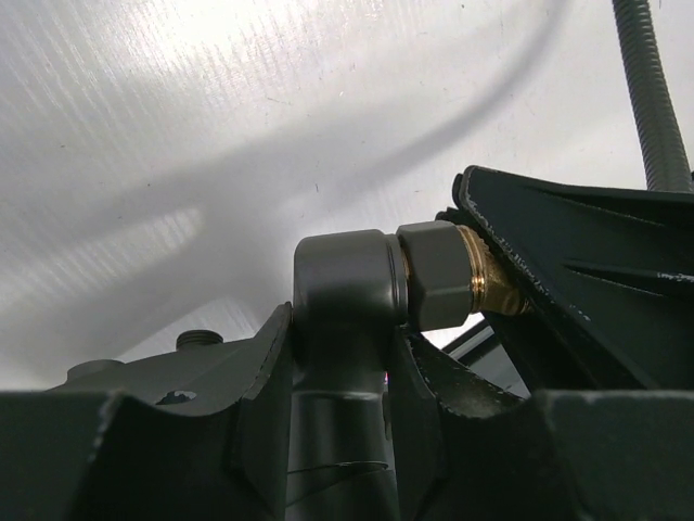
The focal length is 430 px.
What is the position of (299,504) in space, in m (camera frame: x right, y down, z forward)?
(-0.014, 0.069, 0.124)

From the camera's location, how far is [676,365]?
97 mm

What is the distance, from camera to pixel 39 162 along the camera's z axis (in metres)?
0.150

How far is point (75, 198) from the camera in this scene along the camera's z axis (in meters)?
0.161

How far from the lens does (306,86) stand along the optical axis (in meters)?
0.183

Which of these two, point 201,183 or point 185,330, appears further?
point 185,330

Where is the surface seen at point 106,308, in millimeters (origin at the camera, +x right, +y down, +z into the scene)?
(-105, 18, 186)

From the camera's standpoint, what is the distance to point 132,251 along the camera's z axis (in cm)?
18.0

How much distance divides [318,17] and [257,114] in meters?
0.046

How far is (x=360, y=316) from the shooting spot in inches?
4.56

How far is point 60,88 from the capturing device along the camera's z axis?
144 millimetres

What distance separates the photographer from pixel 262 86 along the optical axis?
17.4 cm

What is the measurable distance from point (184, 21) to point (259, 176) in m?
0.065

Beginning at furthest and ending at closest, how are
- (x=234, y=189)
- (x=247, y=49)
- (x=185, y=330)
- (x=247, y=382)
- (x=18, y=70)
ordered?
(x=185, y=330), (x=234, y=189), (x=247, y=49), (x=18, y=70), (x=247, y=382)

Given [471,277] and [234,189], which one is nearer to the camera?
[471,277]

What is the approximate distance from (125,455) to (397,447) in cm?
9.1

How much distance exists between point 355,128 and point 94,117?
10.8 cm

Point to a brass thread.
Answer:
[485, 284]

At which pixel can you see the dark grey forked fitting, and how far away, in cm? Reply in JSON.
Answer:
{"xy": [345, 284], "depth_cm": 11.4}
